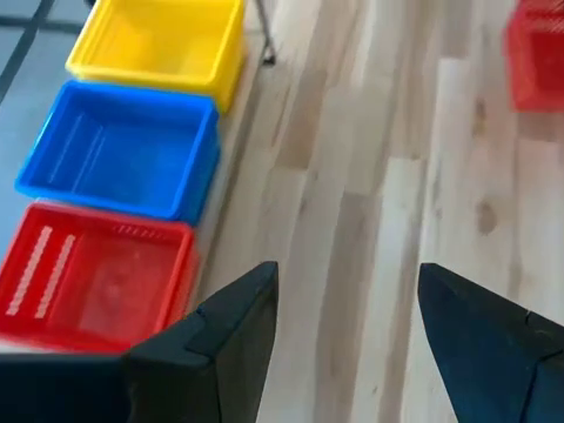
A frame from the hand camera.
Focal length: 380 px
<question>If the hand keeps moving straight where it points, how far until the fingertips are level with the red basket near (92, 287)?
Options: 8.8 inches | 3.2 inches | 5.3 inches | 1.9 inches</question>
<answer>8.8 inches</answer>
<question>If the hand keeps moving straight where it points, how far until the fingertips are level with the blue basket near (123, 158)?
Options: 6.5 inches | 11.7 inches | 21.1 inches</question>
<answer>11.7 inches</answer>
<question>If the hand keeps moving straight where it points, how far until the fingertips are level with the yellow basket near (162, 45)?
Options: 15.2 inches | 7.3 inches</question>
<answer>15.2 inches</answer>
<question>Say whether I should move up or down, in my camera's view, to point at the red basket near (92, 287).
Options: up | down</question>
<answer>down</answer>
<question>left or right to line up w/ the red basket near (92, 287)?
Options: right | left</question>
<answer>left</answer>
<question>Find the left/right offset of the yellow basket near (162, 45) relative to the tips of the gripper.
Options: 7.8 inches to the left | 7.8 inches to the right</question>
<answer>7.8 inches to the left</answer>
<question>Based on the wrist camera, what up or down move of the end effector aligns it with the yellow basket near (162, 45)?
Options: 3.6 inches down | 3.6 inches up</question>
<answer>3.6 inches up</answer>
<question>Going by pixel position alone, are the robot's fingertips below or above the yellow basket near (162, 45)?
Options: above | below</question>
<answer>below</answer>
